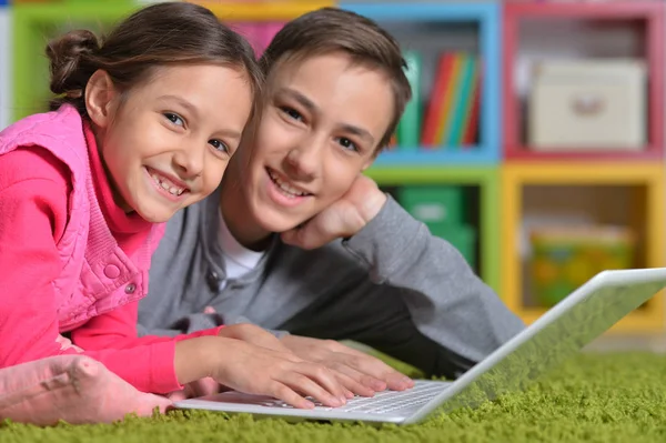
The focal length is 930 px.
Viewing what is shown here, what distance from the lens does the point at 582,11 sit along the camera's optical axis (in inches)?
100

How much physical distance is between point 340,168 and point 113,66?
36cm

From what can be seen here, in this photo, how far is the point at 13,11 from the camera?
98.3 inches

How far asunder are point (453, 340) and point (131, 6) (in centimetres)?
154

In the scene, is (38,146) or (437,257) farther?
(437,257)

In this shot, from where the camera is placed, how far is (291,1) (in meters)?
2.54

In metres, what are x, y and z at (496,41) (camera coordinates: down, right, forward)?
(-0.48, 0.44, 2.49)

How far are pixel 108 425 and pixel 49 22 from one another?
192 cm

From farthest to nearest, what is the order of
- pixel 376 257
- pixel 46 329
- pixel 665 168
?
pixel 665 168, pixel 376 257, pixel 46 329

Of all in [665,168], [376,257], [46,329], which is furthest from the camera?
[665,168]

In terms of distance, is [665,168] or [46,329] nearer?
[46,329]

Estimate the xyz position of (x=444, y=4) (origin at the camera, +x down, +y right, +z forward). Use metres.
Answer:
(-0.58, 0.30, 2.50)

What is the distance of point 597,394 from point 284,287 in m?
0.50

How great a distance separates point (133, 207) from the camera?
1.05 metres

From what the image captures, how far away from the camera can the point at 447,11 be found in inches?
98.3

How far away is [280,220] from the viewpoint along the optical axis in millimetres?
1294

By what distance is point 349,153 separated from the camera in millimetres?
1307

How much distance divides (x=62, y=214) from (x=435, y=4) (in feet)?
5.75

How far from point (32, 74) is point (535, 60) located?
1488 millimetres

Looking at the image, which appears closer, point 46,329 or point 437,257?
point 46,329

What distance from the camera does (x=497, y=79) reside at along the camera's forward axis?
248cm

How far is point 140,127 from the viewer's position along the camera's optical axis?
40.4 inches

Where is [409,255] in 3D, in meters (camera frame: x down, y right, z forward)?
(0.05, 0.11, 1.30)
